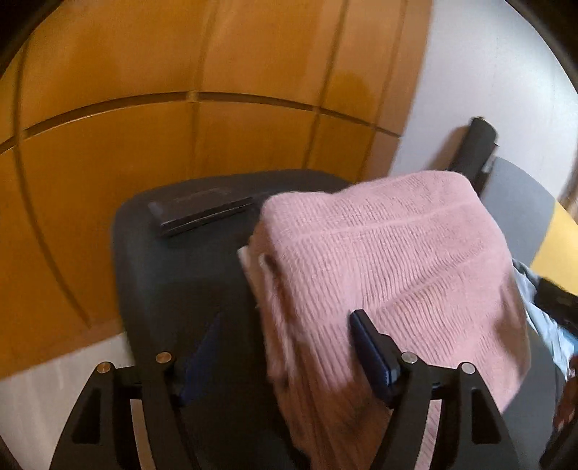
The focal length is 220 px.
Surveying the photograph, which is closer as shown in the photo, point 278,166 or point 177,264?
point 177,264

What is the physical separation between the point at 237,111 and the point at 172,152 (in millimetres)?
168

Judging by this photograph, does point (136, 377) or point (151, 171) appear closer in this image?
point (136, 377)

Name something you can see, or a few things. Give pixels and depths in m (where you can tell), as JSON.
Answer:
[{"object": "flat black case", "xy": [202, 212]}, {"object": "dark round table", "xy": [158, 274]}, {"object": "pink knit", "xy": [390, 260], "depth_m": 0.123}]

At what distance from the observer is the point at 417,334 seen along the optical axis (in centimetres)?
9.4

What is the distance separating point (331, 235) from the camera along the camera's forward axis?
0.123 m

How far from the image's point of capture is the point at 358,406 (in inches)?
2.94

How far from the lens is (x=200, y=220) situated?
21.7cm

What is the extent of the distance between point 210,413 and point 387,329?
110 millimetres

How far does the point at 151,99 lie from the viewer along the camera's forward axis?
0.273m

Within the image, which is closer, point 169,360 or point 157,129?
point 169,360

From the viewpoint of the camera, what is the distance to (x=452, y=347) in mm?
88

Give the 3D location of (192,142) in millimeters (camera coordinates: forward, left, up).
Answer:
(386, 188, 225)

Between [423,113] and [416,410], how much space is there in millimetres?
1360

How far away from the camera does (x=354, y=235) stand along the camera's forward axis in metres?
0.128

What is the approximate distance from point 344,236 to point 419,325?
65mm

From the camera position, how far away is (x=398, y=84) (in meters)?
0.704

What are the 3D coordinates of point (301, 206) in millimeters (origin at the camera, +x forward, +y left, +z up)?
(134, -10, 28)
